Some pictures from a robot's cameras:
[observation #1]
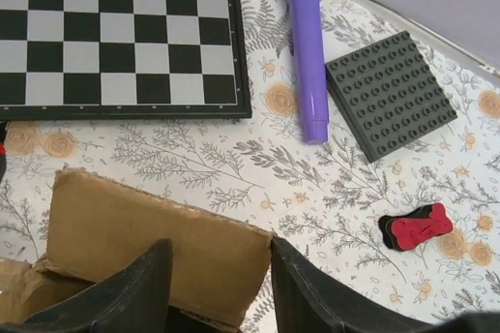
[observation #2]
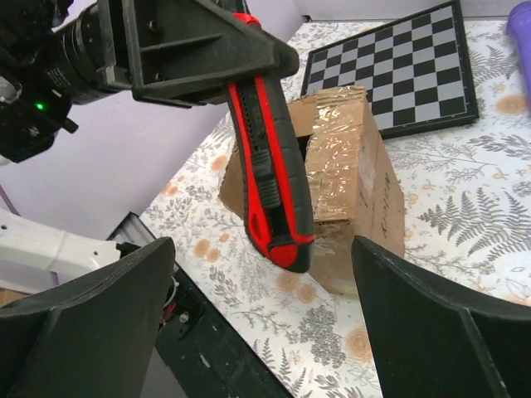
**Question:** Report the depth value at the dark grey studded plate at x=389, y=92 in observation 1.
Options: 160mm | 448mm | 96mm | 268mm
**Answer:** 448mm

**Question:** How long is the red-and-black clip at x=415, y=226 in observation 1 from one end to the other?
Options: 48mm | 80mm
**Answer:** 80mm

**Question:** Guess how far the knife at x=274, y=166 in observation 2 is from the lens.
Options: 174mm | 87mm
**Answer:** 174mm

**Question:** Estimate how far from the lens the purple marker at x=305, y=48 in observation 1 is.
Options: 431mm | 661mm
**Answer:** 431mm

